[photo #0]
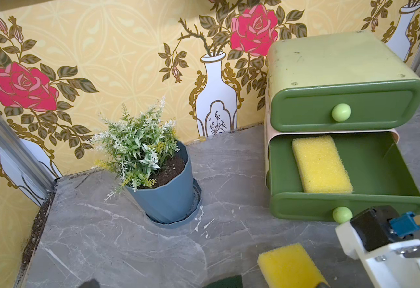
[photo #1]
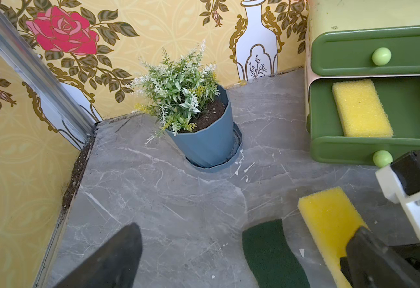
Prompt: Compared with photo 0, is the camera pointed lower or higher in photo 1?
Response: Lower

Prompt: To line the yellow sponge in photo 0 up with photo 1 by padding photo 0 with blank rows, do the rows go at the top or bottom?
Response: Bottom

